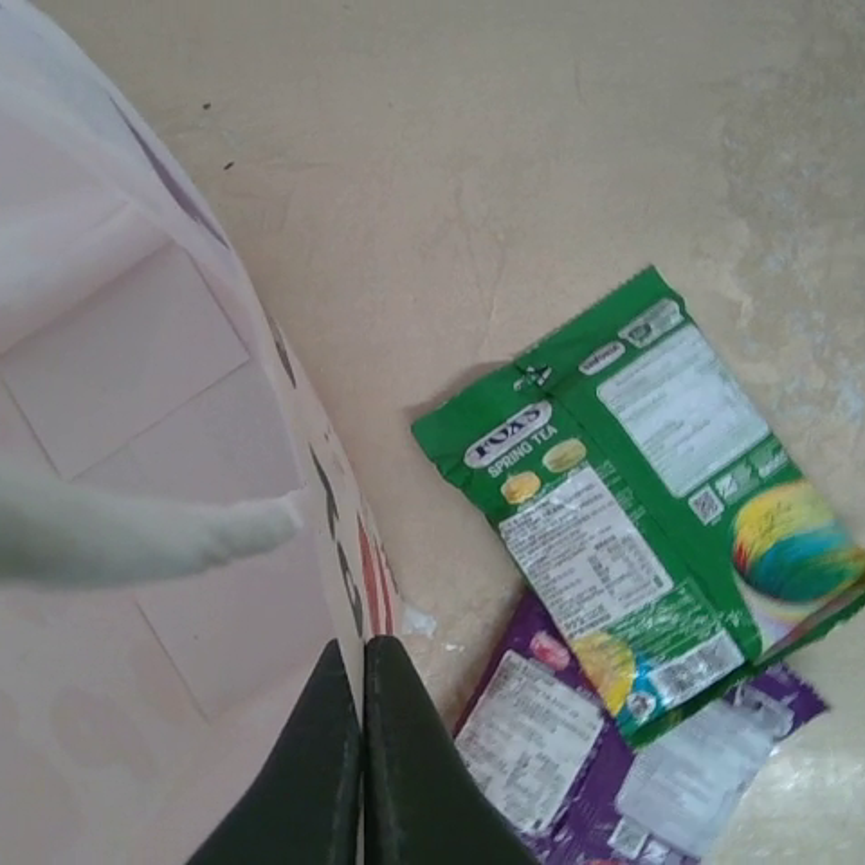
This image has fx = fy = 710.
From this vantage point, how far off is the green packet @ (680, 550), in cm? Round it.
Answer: 29cm
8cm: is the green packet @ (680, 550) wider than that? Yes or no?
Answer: yes
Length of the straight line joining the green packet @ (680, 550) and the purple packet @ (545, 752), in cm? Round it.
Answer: 10cm
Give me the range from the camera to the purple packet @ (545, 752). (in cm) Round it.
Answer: 30cm
